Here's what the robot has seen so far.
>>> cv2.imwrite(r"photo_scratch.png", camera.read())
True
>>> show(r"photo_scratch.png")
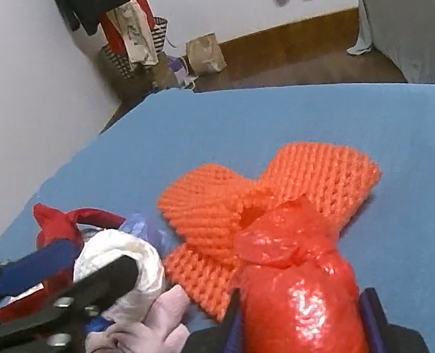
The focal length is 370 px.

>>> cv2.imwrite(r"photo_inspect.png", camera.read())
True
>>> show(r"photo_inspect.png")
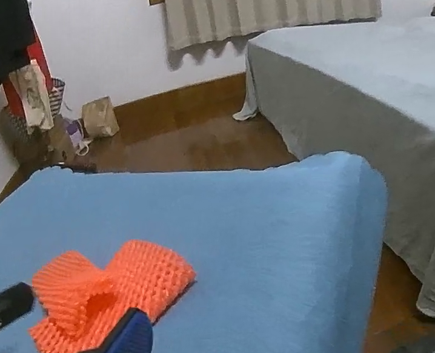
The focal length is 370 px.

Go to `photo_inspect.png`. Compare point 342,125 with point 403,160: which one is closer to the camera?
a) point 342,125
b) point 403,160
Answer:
b) point 403,160
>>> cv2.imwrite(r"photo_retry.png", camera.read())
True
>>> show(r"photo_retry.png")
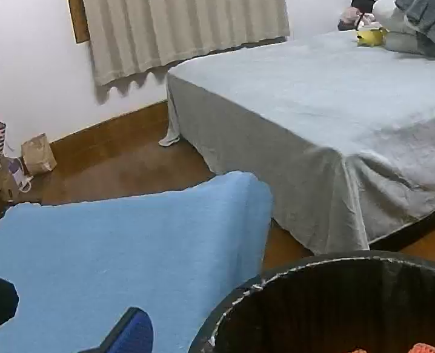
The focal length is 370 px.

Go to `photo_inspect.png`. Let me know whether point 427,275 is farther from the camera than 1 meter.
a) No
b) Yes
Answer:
a) No
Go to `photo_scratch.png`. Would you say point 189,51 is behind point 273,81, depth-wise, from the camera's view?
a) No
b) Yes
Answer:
b) Yes
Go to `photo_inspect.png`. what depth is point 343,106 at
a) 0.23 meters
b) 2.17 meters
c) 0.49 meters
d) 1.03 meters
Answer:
d) 1.03 meters
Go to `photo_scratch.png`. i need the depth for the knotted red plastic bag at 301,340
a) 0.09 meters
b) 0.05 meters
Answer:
a) 0.09 meters
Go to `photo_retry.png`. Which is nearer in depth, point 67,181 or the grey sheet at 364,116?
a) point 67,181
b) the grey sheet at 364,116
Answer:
b) the grey sheet at 364,116
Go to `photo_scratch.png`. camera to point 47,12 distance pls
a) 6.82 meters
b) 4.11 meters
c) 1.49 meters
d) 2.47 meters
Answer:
c) 1.49 meters
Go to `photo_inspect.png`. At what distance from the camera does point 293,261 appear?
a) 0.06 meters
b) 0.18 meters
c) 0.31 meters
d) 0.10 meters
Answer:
c) 0.31 meters
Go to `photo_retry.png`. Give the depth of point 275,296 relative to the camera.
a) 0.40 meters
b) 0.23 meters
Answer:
a) 0.40 meters
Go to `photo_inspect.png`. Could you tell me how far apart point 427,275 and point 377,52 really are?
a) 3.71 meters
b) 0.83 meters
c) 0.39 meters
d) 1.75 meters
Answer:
b) 0.83 meters
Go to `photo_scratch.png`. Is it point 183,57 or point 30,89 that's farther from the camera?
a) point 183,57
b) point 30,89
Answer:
a) point 183,57
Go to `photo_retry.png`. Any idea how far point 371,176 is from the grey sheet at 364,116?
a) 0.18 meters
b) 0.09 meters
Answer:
a) 0.18 meters
